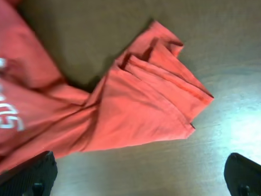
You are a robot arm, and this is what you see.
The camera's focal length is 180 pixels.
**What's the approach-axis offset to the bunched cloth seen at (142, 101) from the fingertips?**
~7.1 inches

